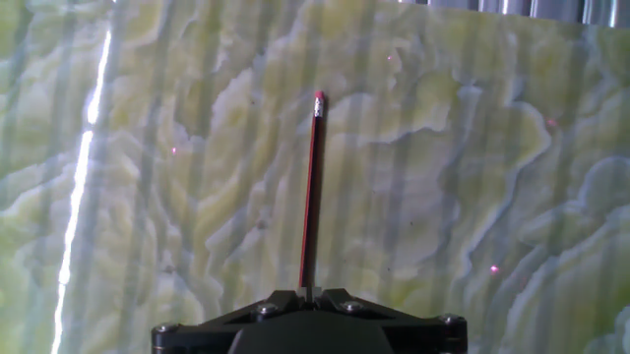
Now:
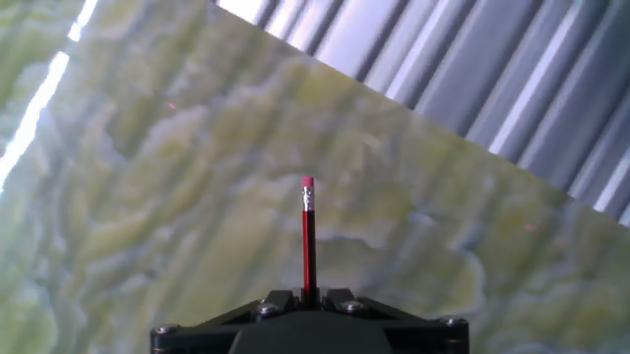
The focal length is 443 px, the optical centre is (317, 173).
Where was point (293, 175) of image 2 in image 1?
[348, 97]
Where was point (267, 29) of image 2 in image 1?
out of view
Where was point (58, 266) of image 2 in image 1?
[180, 251]
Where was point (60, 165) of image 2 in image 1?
[149, 166]
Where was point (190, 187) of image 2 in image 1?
[265, 141]
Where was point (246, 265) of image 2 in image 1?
[337, 188]
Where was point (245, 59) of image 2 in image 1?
[270, 16]
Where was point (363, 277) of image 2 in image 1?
[442, 159]
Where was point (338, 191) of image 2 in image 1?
[390, 95]
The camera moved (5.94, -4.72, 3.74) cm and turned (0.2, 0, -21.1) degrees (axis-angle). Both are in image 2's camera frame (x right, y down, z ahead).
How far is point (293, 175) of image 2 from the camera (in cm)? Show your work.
Same point in image 1: (348, 97)
Lens distortion: small
Without the rotation = (348, 97) rotated by (-0.2, 0, 21.1) degrees = (373, 115)
Shift in x = 373 - 293 = 80 px
Pixels from centre = 373 - 317 = 56 px
Depth = (focal length * move right - pixels from centre * move ahead) / shift = (443 * 5.94 - 56 * 3.74) / 80 = (2631.42 - 209.44) / 80 = 2421.98 / 80 = 30.3 cm
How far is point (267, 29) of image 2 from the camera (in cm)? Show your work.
Same point in image 1: out of view, so can't triangulate
Depth ≈ 31.0 cm
